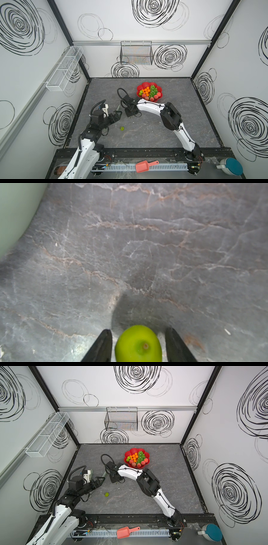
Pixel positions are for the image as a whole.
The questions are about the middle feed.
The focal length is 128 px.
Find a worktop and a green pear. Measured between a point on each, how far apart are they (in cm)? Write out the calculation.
Worktop: pixel (176, 227), depth ~ 8.1 cm
Green pear: pixel (138, 350), depth ~ 8.0 cm
Difference in the image plane ~ 7.6 cm
Depth difference = 8.1 - 8.0 = 0.1 cm
Straight-line distance = sqrt(difference in the image plane**2 + depth difference**2) = sqrt(7.6**2 + 0.1**2) = 7.6 cm
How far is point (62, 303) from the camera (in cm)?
10.6
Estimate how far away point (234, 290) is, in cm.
8.3
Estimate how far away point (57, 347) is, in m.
0.116
